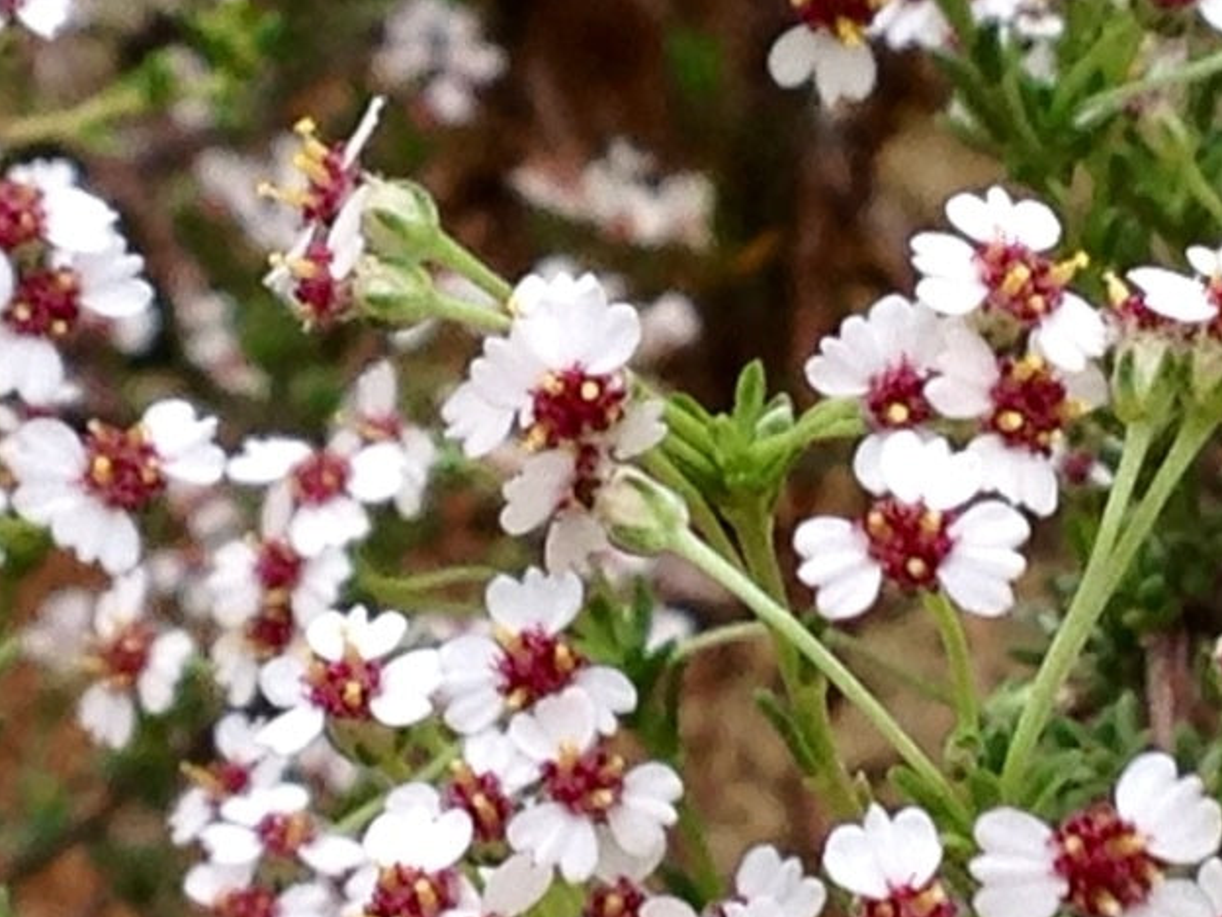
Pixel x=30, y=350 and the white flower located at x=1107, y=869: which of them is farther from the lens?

Pixel x=30, y=350 is farther.

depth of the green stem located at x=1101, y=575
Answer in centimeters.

I'd estimate 17.8 cm.

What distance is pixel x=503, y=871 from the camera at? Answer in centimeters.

Approximately 18.1 cm.

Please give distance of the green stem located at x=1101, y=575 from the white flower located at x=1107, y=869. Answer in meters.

About 0.011 m, straight-line.

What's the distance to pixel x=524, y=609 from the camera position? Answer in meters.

I'd say 0.184 m.

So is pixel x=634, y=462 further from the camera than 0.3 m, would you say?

No

